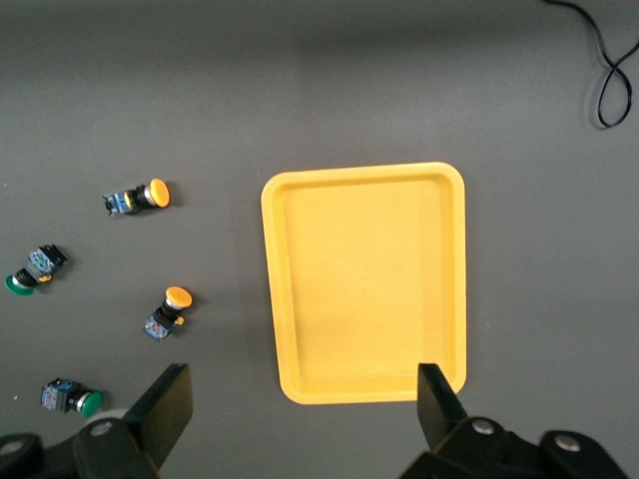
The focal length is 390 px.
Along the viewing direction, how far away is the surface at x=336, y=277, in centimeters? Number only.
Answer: 55.0
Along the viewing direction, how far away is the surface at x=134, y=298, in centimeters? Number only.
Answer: 57.8
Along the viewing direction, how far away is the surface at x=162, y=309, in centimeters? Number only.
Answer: 55.9
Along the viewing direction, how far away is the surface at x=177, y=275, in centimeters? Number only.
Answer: 56.9
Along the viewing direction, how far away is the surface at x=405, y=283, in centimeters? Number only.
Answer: 54.6
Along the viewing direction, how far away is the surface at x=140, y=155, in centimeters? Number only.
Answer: 53.9
